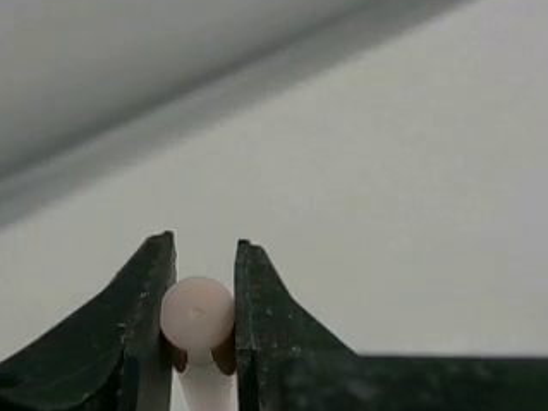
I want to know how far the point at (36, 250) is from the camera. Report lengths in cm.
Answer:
49.5
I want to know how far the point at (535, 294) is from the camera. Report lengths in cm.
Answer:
51.7
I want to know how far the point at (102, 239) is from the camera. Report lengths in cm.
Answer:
50.6
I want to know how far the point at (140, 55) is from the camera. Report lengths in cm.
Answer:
55.7
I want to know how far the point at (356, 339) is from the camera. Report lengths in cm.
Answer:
48.2
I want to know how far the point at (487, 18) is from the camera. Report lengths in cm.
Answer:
69.8
